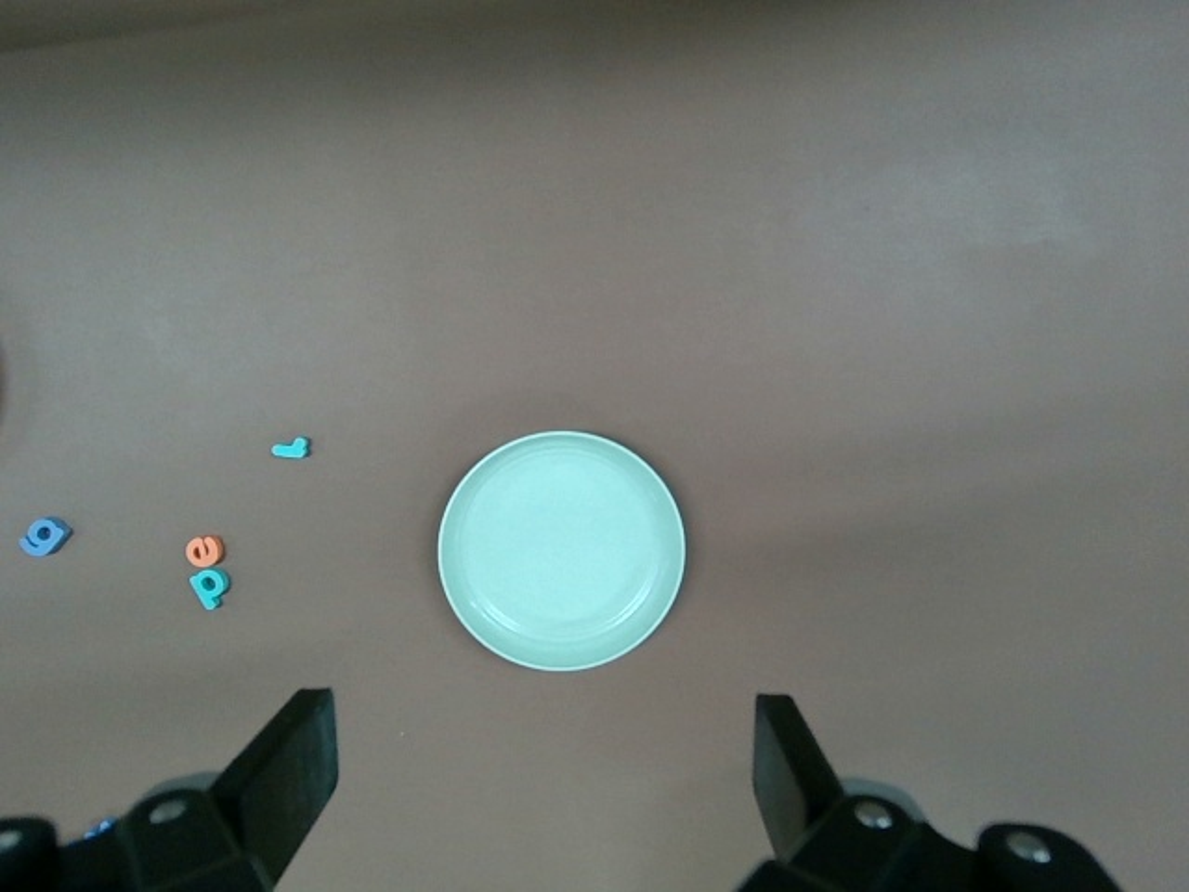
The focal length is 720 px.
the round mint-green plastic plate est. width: 19.8 centimeters
